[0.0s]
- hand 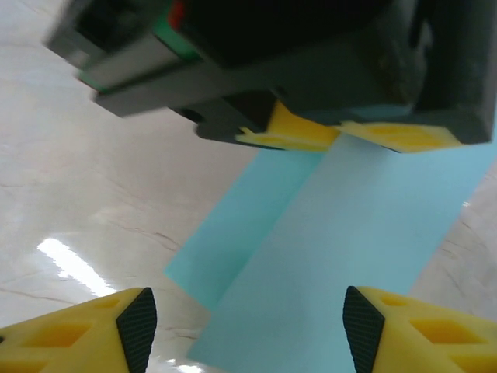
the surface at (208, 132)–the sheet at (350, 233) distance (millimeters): 75
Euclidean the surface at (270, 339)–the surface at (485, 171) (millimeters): 130
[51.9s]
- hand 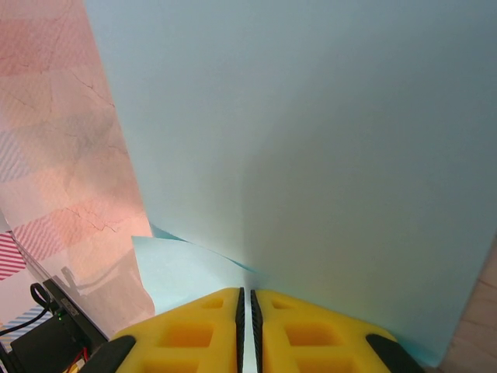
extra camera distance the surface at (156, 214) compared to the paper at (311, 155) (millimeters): 57
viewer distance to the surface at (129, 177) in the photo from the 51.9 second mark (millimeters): 121
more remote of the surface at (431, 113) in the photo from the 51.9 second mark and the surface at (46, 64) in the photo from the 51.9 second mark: surface at (46, 64) in the photo from the 51.9 second mark
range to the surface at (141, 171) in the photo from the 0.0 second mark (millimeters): 147
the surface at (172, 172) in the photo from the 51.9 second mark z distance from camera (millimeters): 98
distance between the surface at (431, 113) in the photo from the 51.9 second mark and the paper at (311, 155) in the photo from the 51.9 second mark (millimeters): 22
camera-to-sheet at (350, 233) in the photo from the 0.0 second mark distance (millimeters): 125
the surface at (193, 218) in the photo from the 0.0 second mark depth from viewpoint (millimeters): 145
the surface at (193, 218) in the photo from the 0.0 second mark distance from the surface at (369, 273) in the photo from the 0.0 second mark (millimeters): 81
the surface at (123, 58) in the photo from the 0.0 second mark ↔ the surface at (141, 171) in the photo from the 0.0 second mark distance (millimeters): 100
